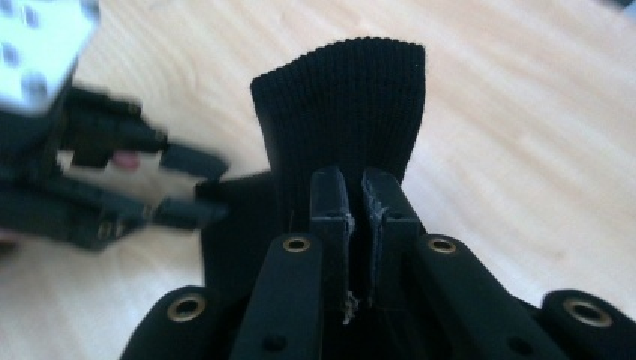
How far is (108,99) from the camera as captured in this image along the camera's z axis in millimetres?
194

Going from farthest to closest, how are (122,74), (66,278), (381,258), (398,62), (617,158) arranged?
1. (122,74)
2. (617,158)
3. (66,278)
4. (398,62)
5. (381,258)

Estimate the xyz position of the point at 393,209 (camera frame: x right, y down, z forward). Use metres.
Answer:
(0.018, 0.007, 0.077)

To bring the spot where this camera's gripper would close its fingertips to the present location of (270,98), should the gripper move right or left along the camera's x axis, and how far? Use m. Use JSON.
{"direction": "left", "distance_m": 0.023}

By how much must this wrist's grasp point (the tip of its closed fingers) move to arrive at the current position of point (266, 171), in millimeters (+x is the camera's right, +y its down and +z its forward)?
(-47, -12, 131)

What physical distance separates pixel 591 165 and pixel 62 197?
1.111 feet

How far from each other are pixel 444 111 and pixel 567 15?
0.557 ft

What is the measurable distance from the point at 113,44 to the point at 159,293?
9.27 inches

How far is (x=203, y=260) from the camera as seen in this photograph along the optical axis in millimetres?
219

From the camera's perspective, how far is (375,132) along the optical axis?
10.1 centimetres

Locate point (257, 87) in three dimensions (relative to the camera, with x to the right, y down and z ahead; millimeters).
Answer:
(-19, -29, 104)

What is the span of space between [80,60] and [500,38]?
38.1 centimetres

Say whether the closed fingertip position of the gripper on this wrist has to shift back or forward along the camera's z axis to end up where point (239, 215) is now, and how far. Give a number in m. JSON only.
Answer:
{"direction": "forward", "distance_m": 0.115}

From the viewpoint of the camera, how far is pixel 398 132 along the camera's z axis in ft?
0.342

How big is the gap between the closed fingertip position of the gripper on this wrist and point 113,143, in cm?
15.3

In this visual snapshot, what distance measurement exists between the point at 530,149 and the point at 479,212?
0.230 ft

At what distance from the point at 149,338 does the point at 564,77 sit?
345 mm

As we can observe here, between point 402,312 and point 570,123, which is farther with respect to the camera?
point 570,123

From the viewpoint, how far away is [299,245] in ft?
0.235

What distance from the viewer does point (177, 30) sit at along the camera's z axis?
1.000 ft

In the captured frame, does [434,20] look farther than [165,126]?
Yes

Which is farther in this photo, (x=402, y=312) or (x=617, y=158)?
(x=617, y=158)

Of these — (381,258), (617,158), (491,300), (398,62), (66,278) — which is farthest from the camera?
(617,158)

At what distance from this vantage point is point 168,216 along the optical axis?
182mm

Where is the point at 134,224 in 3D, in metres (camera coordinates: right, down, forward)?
(-0.096, 0.023, 0.170)

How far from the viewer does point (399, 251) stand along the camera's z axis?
75 millimetres

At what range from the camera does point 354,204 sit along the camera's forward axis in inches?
3.72
